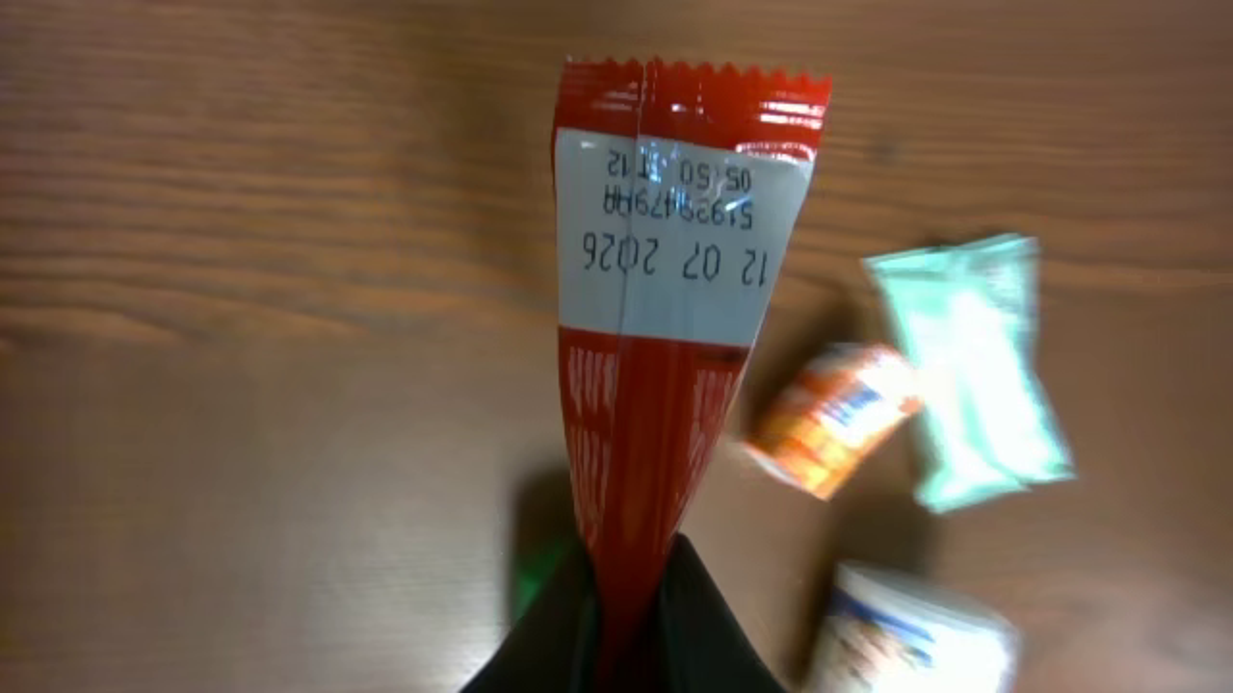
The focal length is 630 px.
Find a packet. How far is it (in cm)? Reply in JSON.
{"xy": [686, 141], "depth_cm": 7.4}
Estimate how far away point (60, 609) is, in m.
0.257
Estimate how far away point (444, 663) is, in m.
0.289
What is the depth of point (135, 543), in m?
0.262
